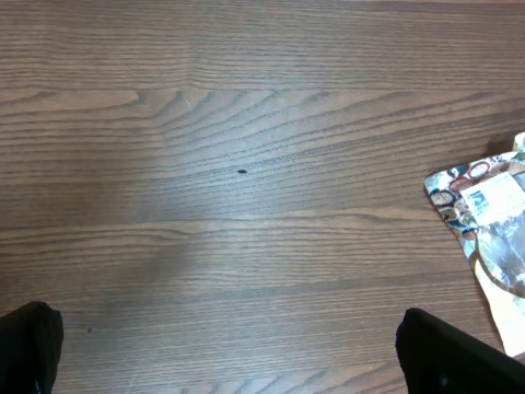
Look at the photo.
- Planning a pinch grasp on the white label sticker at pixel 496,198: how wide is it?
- 52 millimeters
